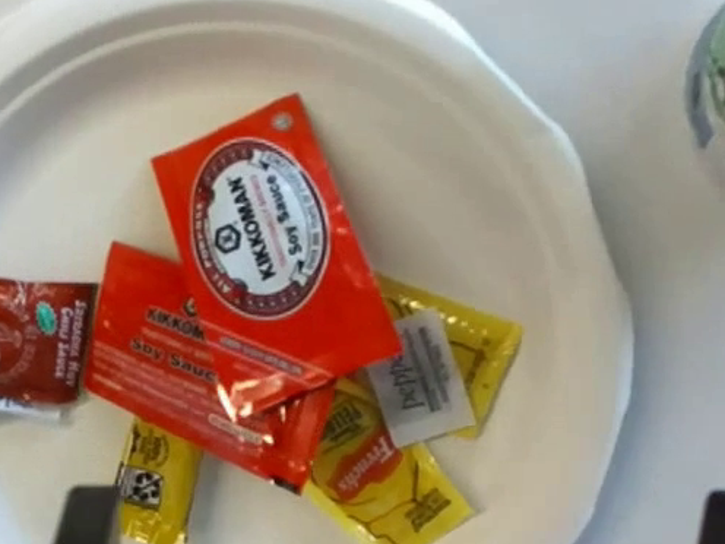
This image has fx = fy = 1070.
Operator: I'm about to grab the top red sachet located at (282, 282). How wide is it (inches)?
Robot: 1.8 in
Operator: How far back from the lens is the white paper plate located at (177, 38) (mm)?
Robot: 289 mm
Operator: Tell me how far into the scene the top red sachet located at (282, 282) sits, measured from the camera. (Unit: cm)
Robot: 28.3 cm
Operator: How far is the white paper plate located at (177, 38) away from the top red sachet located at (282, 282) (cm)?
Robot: 7.2 cm
